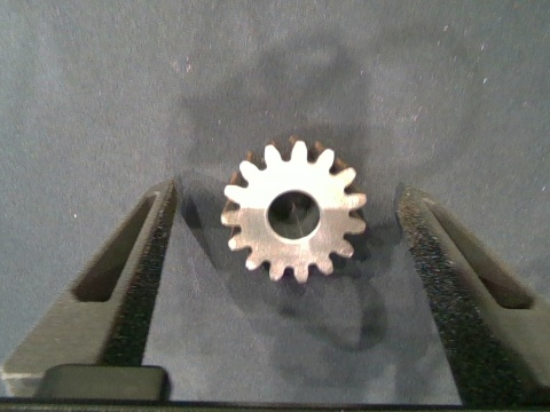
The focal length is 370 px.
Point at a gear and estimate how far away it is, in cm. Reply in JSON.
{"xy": [293, 218], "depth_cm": 12.7}
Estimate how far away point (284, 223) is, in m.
0.128
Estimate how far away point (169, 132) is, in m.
0.129
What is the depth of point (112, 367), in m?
0.062
